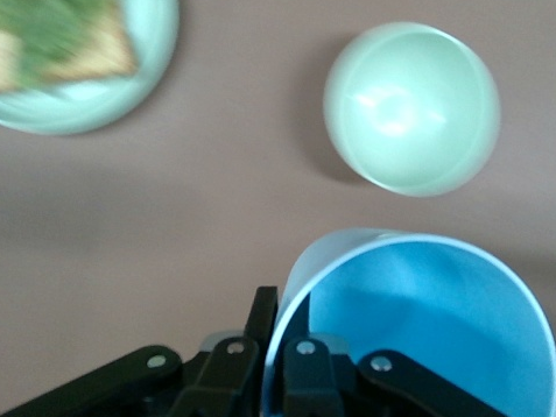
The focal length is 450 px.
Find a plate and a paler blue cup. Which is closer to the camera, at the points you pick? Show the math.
Plate: pixel (79, 107), depth ≈ 37.2 cm
Paler blue cup: pixel (429, 297), depth ≈ 17.8 cm
Comparison: 17.8 < 37.2
Closer: paler blue cup
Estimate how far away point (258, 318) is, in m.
0.138
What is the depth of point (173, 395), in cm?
10.8
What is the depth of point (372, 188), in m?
0.418
